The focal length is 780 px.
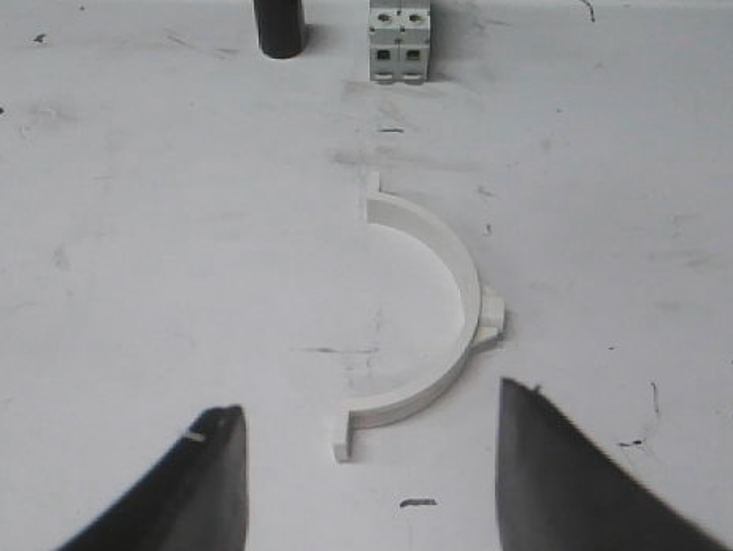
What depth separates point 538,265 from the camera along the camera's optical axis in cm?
40.1

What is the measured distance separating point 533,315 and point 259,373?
136mm

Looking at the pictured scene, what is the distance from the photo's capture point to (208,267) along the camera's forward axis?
1.321 feet

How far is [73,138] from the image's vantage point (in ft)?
1.481

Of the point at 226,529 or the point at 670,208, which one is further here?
the point at 670,208

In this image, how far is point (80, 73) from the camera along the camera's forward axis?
0.481 meters

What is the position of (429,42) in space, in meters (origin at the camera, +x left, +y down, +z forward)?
(-0.040, -0.148, 0.492)

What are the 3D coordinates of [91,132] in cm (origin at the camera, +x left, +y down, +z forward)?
(16.1, -8.3, 45.4)

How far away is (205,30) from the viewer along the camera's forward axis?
501 mm

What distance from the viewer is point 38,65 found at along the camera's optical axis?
486mm

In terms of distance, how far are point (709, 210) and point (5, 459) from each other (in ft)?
1.202

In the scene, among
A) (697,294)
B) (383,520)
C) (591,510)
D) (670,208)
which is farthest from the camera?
(670,208)

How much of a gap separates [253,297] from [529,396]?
292mm

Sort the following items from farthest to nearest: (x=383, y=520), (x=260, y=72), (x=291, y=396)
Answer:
1. (x=260, y=72)
2. (x=291, y=396)
3. (x=383, y=520)

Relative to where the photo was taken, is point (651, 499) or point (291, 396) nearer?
point (651, 499)

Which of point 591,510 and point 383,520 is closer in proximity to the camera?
point 591,510

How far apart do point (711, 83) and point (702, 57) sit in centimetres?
2.2

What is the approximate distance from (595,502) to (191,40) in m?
0.469

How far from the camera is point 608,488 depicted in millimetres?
86

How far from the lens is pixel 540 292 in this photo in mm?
392

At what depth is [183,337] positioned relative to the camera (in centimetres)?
38.1

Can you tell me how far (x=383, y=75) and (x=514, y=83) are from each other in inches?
3.16

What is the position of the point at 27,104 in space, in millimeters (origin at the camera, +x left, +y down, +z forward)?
(203, -103, 467)
